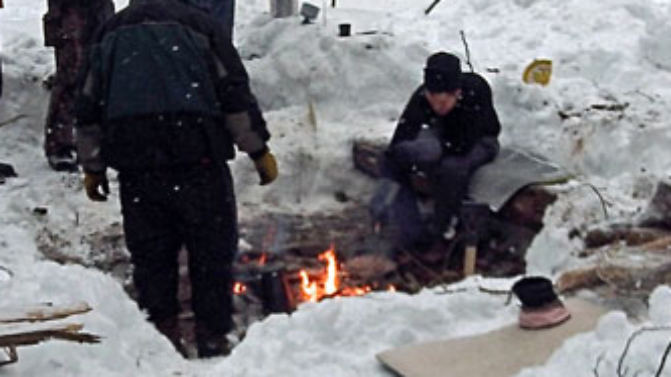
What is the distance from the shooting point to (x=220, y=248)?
5.00 m

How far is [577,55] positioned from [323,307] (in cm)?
466

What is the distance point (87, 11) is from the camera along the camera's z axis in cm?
658

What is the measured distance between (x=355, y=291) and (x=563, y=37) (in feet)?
11.3

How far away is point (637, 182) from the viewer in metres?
6.39

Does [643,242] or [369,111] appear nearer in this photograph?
[643,242]

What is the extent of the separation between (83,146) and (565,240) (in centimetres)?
258

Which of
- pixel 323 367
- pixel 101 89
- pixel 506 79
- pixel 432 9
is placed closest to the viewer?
pixel 323 367

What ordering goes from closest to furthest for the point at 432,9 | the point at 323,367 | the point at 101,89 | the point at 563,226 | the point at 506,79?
the point at 323,367, the point at 101,89, the point at 563,226, the point at 506,79, the point at 432,9

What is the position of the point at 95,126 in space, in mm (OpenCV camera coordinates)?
(-1119, -291, 4928)

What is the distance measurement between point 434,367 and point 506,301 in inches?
29.5

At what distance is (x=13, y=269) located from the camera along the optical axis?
4264 millimetres

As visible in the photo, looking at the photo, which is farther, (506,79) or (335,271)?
(506,79)

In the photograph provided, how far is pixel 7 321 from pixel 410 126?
3617 mm

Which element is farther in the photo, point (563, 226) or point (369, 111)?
point (369, 111)

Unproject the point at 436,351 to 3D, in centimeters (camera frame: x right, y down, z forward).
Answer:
(36, 58, 388)

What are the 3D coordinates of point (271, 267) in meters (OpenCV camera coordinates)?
(-0.39, 0.47, 6.42)

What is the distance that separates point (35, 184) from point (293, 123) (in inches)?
78.1

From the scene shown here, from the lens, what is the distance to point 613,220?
561 centimetres

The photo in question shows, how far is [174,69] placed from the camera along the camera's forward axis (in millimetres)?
4669

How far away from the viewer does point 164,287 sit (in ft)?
16.7

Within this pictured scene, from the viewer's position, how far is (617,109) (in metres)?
7.16

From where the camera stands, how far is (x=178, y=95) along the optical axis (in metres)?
4.66
